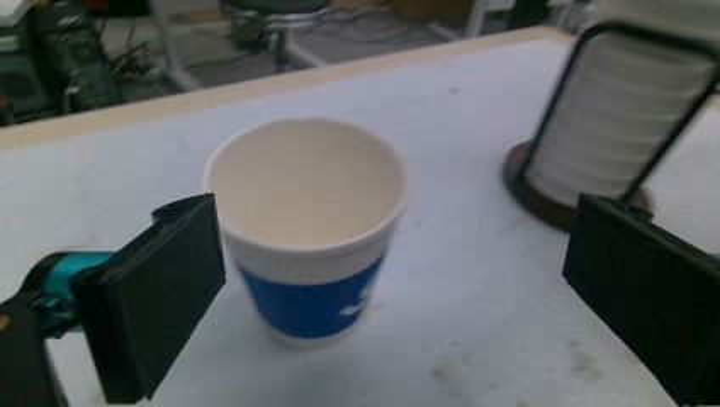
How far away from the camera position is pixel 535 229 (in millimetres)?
254

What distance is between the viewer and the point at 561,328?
0.656 ft

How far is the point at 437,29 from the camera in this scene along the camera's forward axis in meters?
2.319

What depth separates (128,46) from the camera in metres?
1.842

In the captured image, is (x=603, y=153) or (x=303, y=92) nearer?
(x=603, y=153)

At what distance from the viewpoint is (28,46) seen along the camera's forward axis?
105.7 cm

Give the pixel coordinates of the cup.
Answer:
[308, 246]

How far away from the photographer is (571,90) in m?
0.225

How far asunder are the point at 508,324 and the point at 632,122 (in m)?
0.135

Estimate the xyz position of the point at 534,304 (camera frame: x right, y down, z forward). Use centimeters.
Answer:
(10.1, 5.9, 21.0)

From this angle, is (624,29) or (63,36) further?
(63,36)

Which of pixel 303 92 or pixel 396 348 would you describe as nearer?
pixel 396 348

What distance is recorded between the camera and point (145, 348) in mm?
61

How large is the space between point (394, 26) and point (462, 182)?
2359 mm

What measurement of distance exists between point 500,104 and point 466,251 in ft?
0.717

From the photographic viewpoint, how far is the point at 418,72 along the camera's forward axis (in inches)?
16.92

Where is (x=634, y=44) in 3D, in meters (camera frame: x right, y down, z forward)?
(0.143, -0.081, 0.189)

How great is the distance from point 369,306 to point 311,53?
1.956 m
